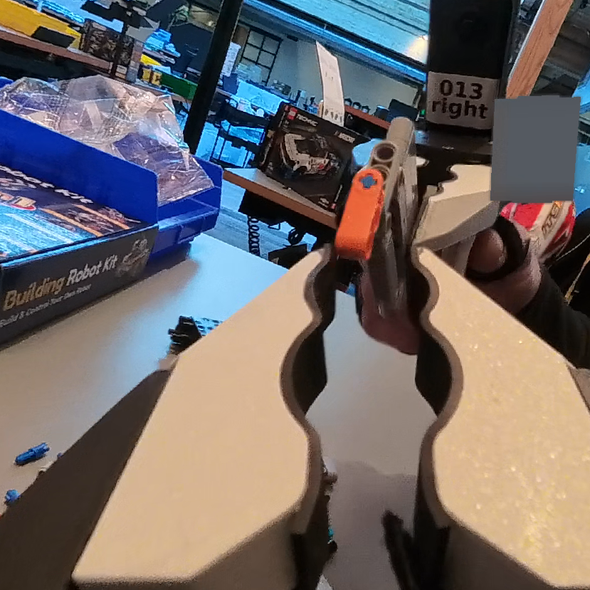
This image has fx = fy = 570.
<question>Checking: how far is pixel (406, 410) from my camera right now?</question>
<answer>505 millimetres</answer>
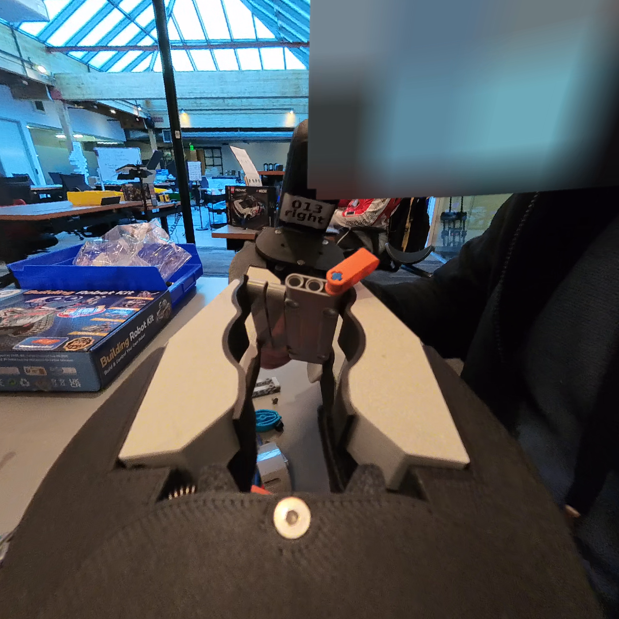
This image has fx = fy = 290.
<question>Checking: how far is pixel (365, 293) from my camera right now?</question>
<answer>119 millimetres</answer>
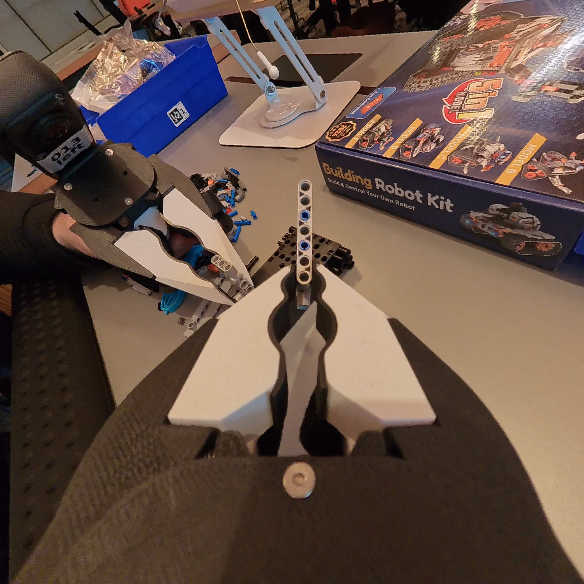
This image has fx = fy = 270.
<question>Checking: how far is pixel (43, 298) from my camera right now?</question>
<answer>393 millimetres</answer>
